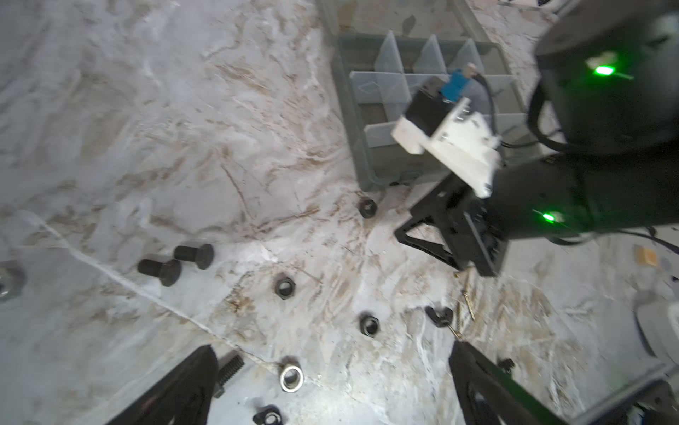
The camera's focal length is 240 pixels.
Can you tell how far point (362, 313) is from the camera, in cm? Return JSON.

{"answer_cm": 29}

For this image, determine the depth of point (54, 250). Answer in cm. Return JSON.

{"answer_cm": 22}

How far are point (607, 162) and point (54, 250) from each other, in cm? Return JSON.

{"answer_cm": 43}

